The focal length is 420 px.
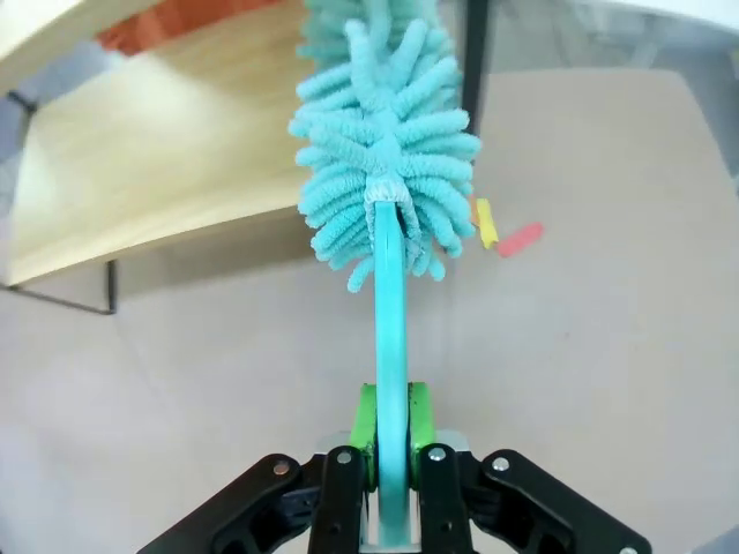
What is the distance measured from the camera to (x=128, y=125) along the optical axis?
0.943 ft

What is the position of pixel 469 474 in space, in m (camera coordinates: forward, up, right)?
(0.100, -0.050, 0.027)

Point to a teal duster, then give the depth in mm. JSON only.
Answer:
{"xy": [381, 162], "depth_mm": 124}

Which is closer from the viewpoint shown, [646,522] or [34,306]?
[646,522]

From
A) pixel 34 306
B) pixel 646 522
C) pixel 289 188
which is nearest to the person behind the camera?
pixel 289 188

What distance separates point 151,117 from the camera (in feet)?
0.935

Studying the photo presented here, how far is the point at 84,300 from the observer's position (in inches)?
17.59

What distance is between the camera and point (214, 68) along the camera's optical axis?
0.285m

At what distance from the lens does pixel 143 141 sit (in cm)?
28.1

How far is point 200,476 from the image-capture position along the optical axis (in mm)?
390

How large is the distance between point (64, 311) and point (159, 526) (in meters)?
0.302

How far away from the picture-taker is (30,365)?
0.444 metres

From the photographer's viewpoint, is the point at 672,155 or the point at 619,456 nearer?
the point at 619,456

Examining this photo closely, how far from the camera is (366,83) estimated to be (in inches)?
4.89

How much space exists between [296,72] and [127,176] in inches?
5.95

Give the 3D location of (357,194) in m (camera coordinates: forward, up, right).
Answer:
(0.131, 0.029, -0.003)

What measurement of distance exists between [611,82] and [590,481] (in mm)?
460

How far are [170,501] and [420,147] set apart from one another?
0.455 meters
